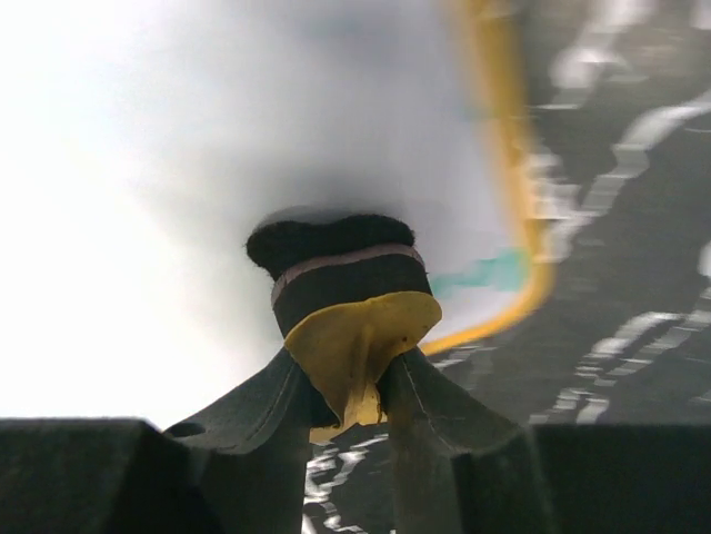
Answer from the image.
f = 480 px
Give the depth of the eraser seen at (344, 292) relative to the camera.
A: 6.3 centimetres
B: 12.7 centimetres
B
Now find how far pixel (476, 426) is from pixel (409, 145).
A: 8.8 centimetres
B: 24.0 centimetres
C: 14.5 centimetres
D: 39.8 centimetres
A
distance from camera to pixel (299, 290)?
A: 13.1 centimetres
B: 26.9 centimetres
A
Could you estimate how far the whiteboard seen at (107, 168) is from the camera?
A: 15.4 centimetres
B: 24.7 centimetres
A
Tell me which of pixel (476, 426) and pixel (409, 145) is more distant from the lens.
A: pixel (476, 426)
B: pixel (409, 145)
B
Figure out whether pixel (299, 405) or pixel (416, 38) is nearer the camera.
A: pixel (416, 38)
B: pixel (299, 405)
B
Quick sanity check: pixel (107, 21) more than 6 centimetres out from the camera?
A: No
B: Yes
B
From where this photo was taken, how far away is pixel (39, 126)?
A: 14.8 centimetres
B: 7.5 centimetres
A
